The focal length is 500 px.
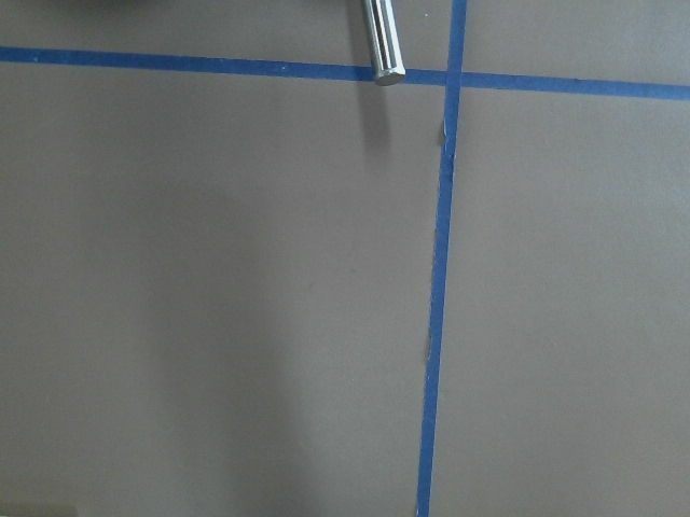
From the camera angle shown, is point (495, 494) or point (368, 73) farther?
point (495, 494)

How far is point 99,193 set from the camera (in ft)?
1.150

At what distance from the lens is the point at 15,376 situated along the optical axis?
0.362m

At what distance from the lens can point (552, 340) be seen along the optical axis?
0.368 meters

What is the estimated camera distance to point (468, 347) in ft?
1.205

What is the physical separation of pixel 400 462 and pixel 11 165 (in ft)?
1.157

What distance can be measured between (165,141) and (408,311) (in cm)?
21.0

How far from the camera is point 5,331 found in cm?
35.9

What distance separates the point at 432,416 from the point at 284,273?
0.505ft

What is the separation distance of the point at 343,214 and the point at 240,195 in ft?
0.242

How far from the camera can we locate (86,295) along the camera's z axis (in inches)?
14.08

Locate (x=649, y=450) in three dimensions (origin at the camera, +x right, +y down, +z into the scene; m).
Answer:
(0.231, 0.148, 0.379)

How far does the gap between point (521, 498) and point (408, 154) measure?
0.274 m

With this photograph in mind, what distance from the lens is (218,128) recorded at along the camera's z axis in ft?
1.142

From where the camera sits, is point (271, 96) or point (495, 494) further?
point (495, 494)

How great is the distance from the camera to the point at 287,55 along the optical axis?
1.129ft

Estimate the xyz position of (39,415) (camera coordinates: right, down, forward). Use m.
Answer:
(-0.226, 0.117, 0.365)

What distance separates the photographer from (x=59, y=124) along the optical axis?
0.345 m

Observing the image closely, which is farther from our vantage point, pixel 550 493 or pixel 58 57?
pixel 550 493

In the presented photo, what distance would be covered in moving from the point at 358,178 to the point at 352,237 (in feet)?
0.139

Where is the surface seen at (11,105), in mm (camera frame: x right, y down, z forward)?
(-232, -105, 343)
